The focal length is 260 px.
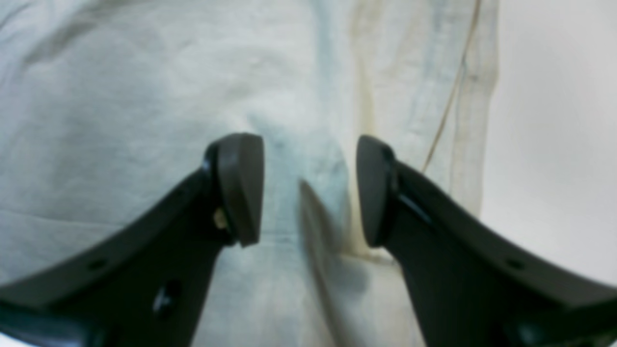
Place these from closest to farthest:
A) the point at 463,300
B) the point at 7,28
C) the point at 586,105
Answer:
the point at 463,300
the point at 586,105
the point at 7,28

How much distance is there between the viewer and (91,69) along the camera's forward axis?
167mm

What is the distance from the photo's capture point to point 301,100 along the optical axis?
0.480 ft

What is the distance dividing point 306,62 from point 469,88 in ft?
0.287

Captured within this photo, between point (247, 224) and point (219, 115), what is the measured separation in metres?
0.087

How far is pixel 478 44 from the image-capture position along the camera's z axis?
0.136m

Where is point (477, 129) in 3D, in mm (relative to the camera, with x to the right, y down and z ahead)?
(87, -23, 135)

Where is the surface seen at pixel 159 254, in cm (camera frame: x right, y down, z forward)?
(-3.5, 1.9, 6.2)

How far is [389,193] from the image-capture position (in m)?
0.082

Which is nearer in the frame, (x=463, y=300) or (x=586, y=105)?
(x=463, y=300)

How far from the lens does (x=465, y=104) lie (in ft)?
0.448

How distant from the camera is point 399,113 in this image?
14.0cm

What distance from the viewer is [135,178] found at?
0.529 feet

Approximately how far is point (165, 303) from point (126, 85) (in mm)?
153

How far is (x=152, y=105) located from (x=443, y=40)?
17.0cm

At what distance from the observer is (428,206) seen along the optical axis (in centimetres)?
7.1

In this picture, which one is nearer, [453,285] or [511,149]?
[453,285]

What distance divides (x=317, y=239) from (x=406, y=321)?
0.062m

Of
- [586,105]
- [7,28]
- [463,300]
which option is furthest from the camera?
[7,28]

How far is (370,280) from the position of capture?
139mm

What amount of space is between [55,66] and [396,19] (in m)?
0.217

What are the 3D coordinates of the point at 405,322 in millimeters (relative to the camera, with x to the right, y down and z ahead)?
(50, 78, 137)

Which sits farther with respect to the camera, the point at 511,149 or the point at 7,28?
the point at 7,28
